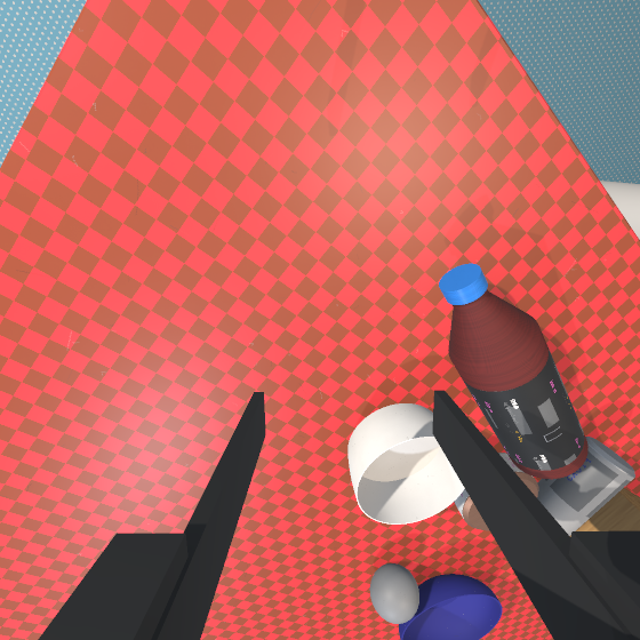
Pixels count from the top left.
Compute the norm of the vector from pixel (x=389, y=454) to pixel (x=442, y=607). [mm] 321 millimeters
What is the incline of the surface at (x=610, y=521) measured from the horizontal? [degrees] 90°
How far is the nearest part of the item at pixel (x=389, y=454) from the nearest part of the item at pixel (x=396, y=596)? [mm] 124 millimeters
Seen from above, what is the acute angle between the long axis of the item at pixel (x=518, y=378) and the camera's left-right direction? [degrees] 56°
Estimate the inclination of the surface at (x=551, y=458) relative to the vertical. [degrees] 73°
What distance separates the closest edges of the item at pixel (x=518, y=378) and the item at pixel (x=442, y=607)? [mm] 199 millimeters
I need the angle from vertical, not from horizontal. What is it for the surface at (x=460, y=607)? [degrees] 54°
